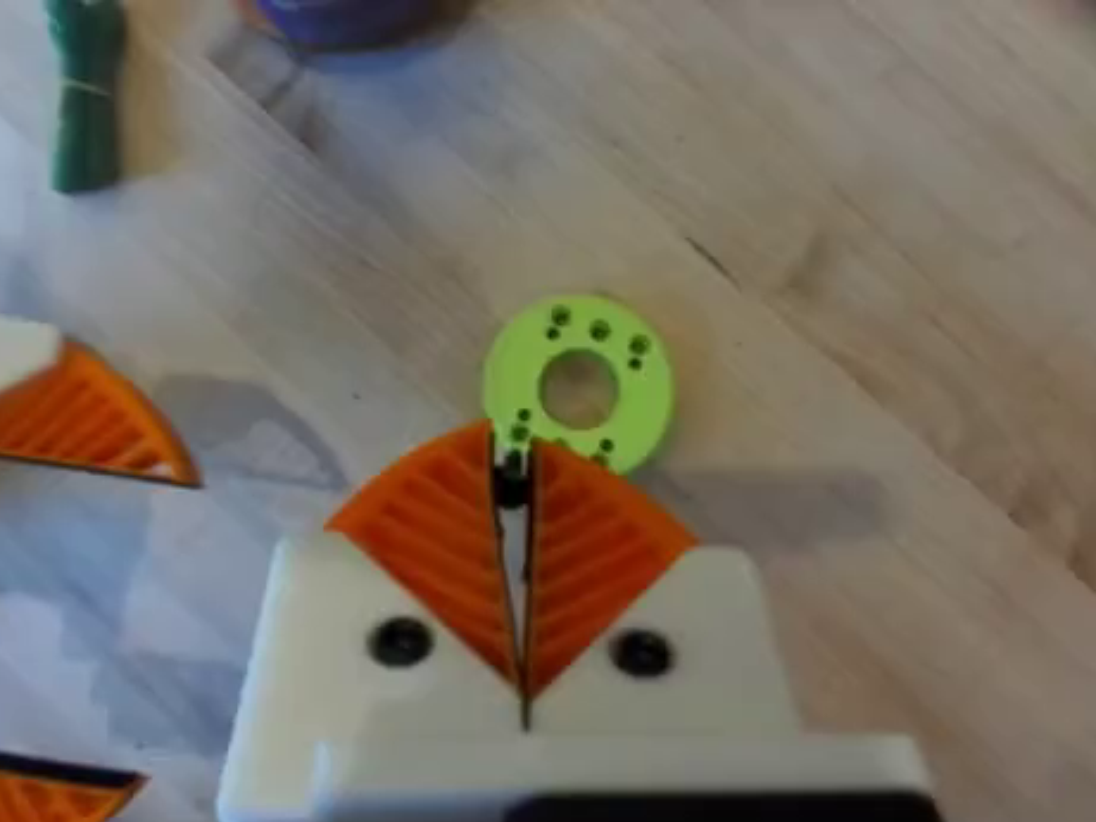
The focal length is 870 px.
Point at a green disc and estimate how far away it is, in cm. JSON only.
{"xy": [576, 321], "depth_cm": 40.2}
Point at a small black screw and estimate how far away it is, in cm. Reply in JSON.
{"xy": [402, 637], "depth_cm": 13.8}
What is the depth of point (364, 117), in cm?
43.0
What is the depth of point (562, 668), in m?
0.137
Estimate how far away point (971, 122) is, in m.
0.420
